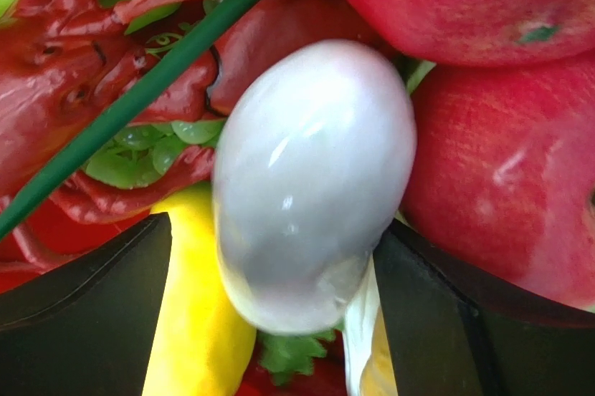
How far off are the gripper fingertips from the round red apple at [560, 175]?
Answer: 3.2 in
